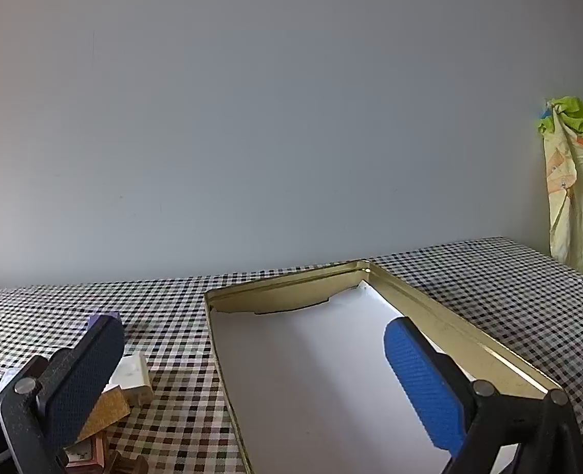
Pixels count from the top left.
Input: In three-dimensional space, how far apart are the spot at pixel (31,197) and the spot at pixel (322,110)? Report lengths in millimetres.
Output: Close to 521 mm.
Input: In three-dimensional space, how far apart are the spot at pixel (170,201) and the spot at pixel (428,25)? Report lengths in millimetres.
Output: Close to 533 mm.
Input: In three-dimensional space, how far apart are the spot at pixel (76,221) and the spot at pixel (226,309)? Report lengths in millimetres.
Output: Close to 324 mm.
